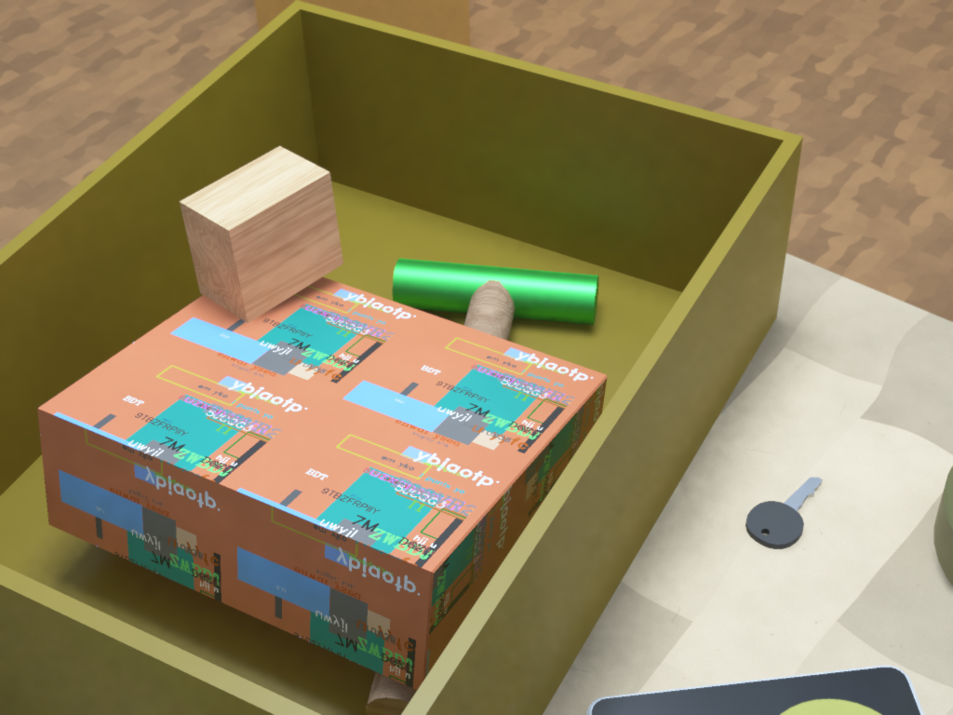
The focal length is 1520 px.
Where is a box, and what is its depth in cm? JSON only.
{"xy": [319, 464], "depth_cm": 63.8}
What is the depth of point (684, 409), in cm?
71.1
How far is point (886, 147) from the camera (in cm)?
228.0
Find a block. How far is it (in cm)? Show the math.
Pixel: (262, 233)
Endpoints: (195, 272), (332, 196)
Size in the image = √((332 − 195)² + (272 − 196)²) = 157 px
Real size ≈ 7.6 cm
Distance from the camera = focal length × real size ÷ size in the image = 1520 × 7.6 ÷ 157 = 73.6 cm
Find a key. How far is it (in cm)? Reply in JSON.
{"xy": [781, 518], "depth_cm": 72.7}
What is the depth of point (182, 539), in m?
0.649
